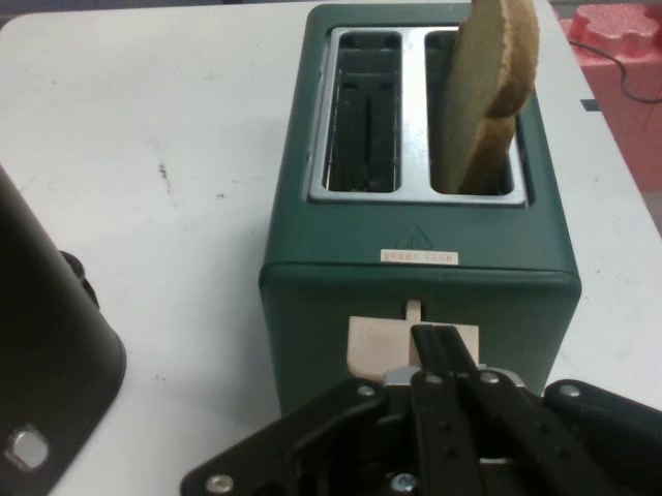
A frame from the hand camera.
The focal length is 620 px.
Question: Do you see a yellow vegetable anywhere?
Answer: No.

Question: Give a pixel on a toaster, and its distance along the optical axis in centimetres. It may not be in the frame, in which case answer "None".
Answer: (x=414, y=238), 25.0 centimeters

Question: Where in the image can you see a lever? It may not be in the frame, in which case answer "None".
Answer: (x=380, y=343)

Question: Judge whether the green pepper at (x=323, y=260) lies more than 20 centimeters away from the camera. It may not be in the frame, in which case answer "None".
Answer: None

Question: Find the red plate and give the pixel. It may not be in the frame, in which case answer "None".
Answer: None

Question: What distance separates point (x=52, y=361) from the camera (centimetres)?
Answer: Estimated at 31.7 centimeters.

